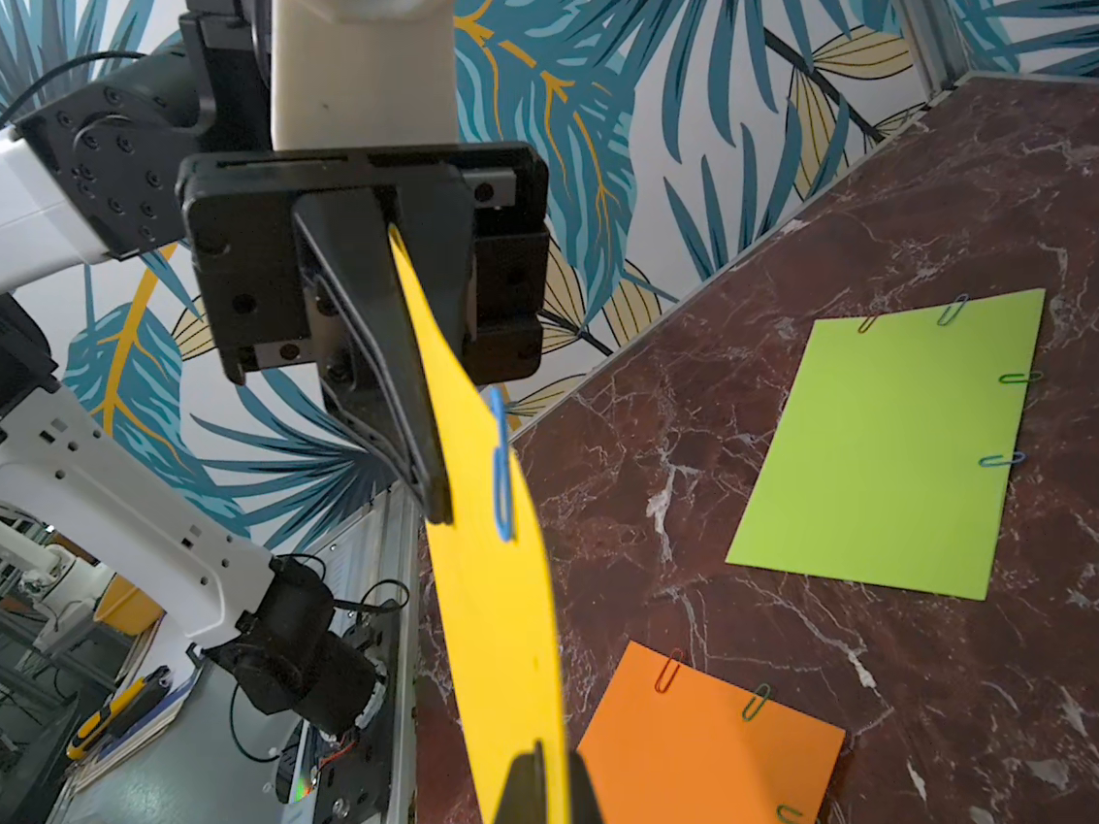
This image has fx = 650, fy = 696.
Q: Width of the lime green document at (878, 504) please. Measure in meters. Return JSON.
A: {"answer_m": 0.147}
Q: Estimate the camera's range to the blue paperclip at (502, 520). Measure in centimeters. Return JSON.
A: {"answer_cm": 9.6}
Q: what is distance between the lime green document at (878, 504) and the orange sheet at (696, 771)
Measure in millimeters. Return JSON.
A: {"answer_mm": 178}
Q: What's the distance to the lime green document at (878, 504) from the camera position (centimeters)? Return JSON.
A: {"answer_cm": 39.0}
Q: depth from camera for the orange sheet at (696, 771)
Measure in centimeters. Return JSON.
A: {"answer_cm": 35.2}
